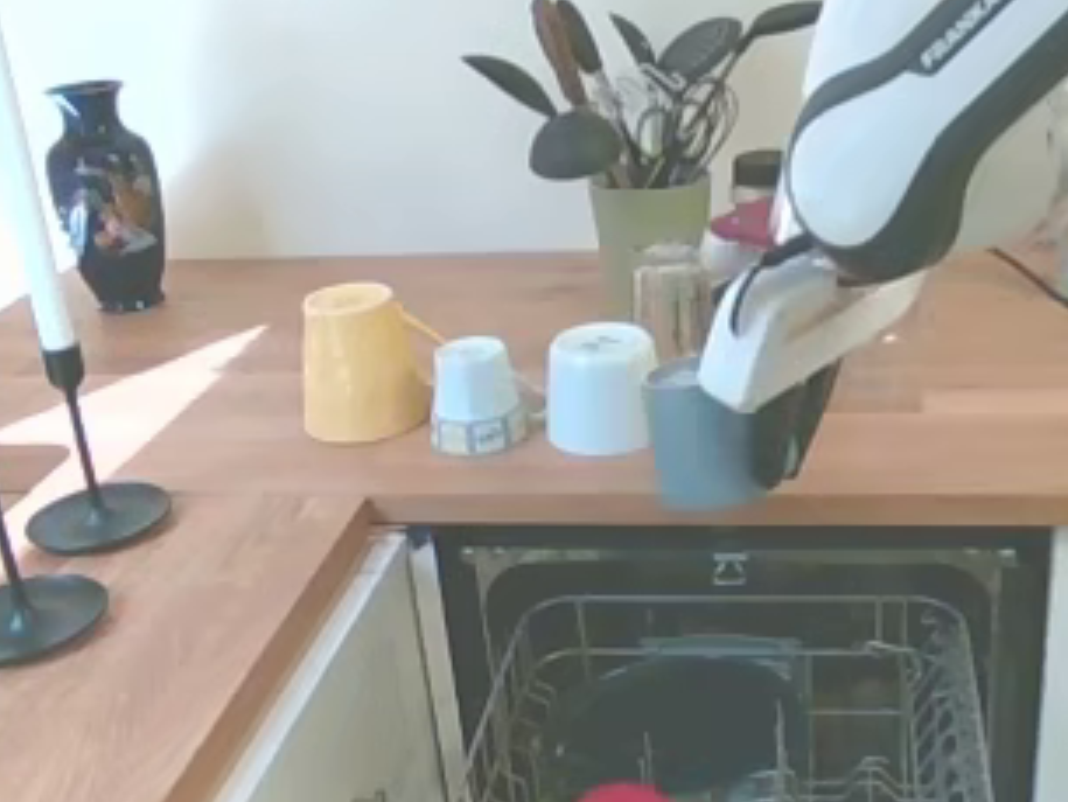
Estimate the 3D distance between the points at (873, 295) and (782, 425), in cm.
9.9
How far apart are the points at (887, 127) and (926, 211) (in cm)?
4.2
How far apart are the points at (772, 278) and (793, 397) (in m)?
0.113
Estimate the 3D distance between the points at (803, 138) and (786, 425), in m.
0.261
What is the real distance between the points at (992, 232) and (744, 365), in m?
0.167
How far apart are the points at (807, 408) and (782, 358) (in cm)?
10.2
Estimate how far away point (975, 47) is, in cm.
59.2
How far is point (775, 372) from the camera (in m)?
0.806
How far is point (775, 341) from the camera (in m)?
0.785
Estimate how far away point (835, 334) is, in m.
0.847
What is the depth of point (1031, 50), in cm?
57.4
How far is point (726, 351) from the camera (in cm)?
79.0
